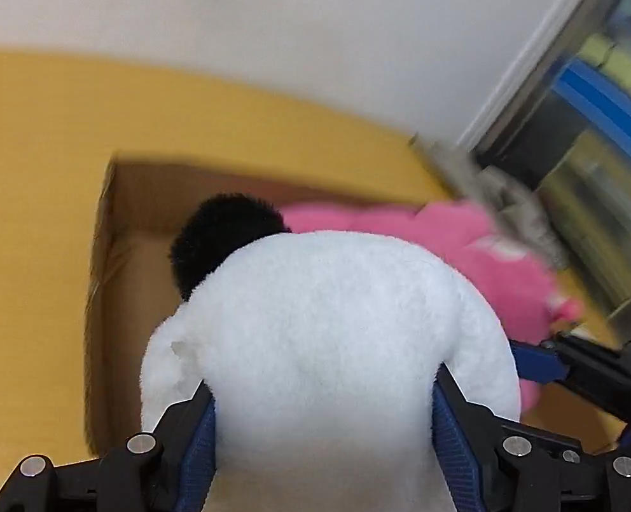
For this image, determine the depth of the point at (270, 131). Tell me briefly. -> 57.1 cm or so.
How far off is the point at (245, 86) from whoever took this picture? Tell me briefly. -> The point at (245, 86) sits about 66.4 cm away.
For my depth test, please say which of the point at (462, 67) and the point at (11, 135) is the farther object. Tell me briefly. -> The point at (462, 67) is deeper.
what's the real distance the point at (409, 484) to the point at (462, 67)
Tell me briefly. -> Estimated: 94.0 cm.
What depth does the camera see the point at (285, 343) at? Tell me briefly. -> Close to 9.8 cm.
